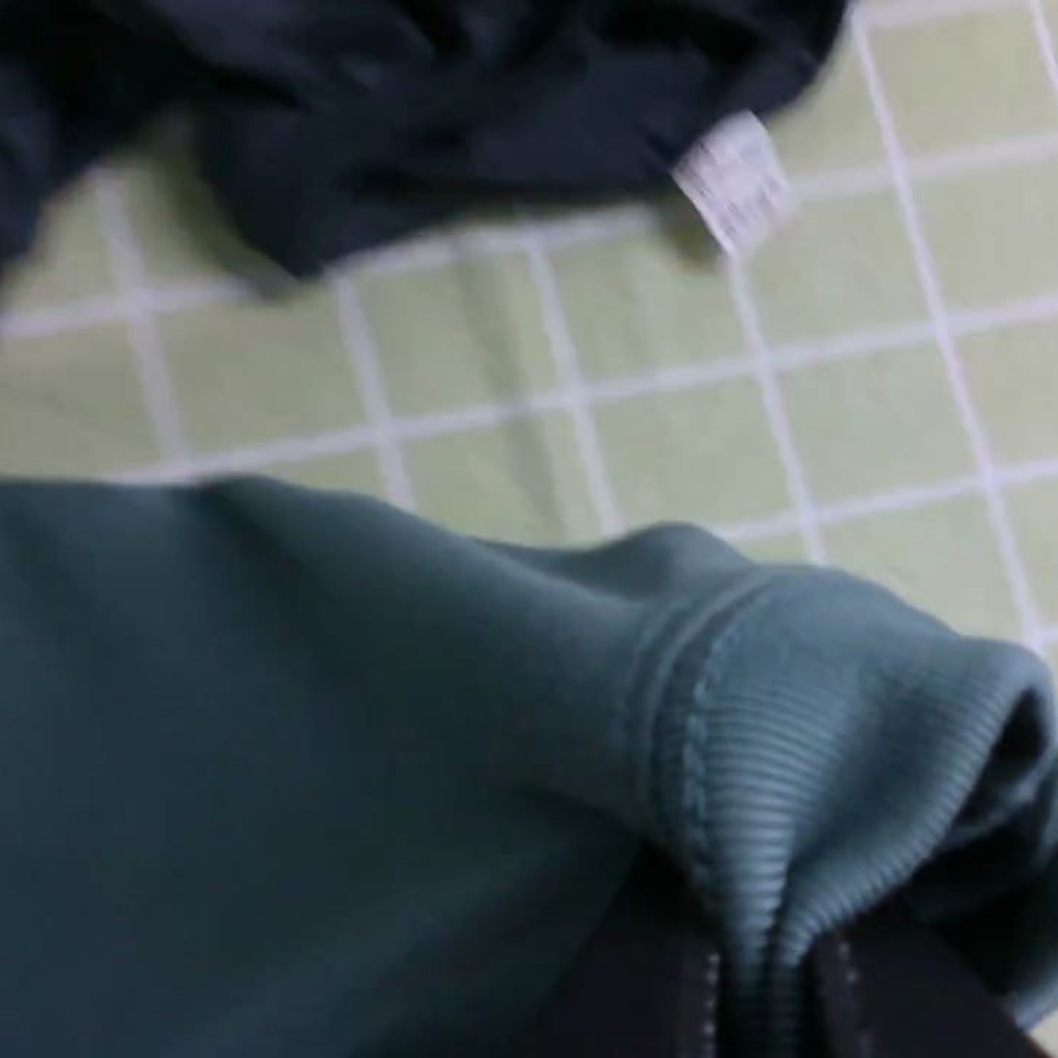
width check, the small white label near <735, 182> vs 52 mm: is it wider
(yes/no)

No

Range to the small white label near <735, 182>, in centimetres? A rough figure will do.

31

